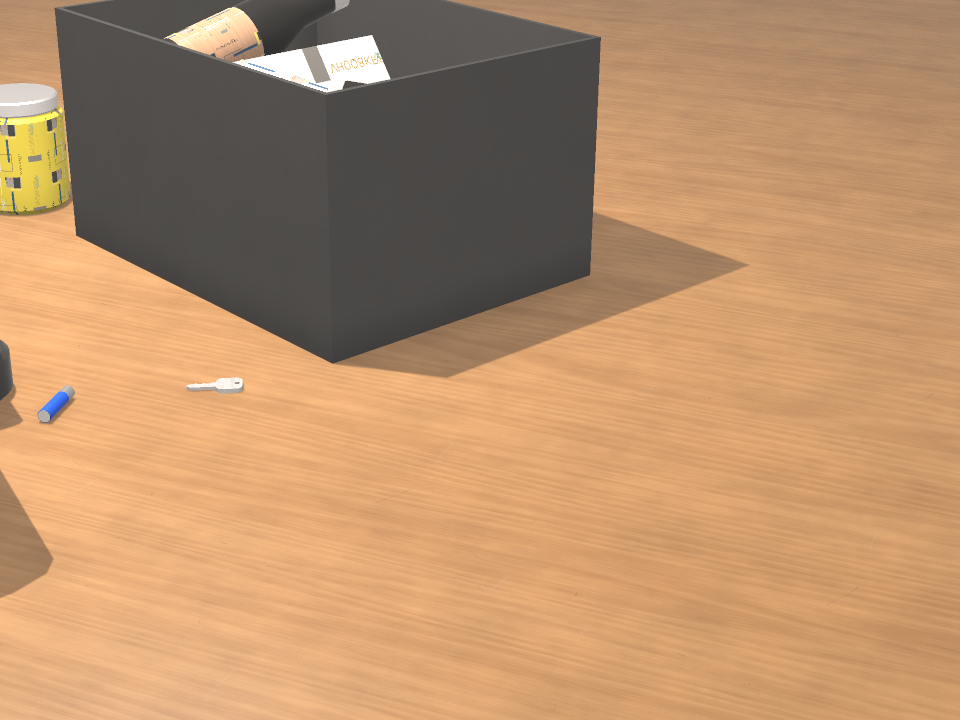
How far from the camera would you say the key near (220, 385) is? In feet, please. Tell me briefly.
Estimated at 4.0 ft.
How long would a straight line from the point at (453, 457) to the battery near (56, 404) be? In feet, please. Tell me briefly.
About 1.0 ft apart.
Is the battery near (56, 404) in front of the point at (594, 22), as seen from the camera? True or false?
true
Which is more close to camera, the point at (453, 457) or the point at (539, 289)? Answer in a sentence.
It's the point at (453, 457).
how far away is the point at (381, 226) from the camera in this shot
In feet, please. Tell me briefly.
About 4.2 ft.
Out of the point at (858, 490) and the point at (357, 67), which one is the farther away? Tell me briefly.
Farther: the point at (357, 67)
Estimate the distance from the camera to the point at (62, 519). In feet, please. Answer in a sentence.
That's 3.4 ft.
Tell me how far it is between the point at (357, 67) and the key near (220, 385). In feet, please. Answer in a sentence.
I'd say 1.2 ft.
